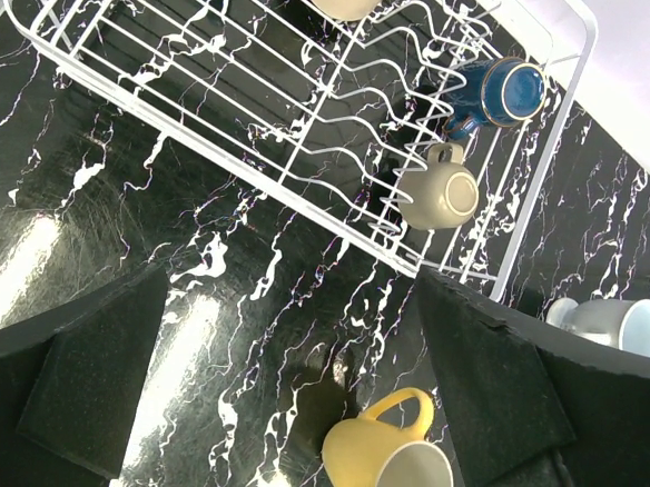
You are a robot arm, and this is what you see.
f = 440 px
If my eyes are on the yellow mug at column 378, row 454 and I'm where the camera is, should I glance right or left to spot the navy mug at column 501, row 92?

right

Someone told to hand over the left one of the navy mug at column 501, row 92 and the yellow mug at column 378, row 454, as seen in this photo, gives the navy mug at column 501, row 92. Was that wrong?

yes

Trimming the image upward from its lower edge, which of the navy mug at column 501, row 92 or the yellow mug at column 378, row 454 is the last to be trimmed off?

the navy mug

